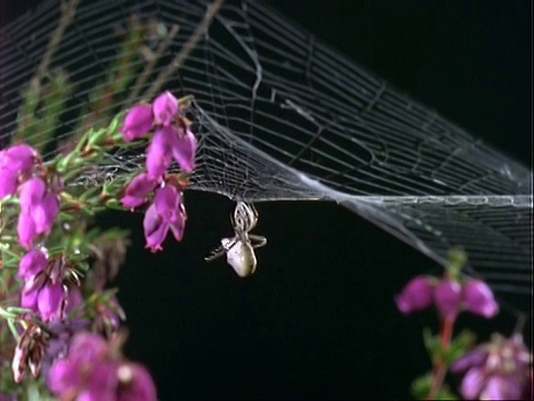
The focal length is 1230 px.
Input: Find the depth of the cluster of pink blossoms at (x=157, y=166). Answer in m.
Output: Roughly 0.129 metres.
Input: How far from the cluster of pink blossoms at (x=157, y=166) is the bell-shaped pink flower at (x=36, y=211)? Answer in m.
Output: Roughly 0.013 metres.
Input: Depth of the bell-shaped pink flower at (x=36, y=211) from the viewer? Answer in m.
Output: Roughly 0.127 metres.
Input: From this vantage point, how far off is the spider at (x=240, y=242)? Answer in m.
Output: Roughly 0.162 metres.
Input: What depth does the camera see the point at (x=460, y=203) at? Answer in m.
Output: Roughly 0.175 metres.
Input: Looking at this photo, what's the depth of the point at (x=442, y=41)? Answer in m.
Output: Roughly 0.188 metres.
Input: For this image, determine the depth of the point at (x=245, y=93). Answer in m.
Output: Roughly 0.176 metres.
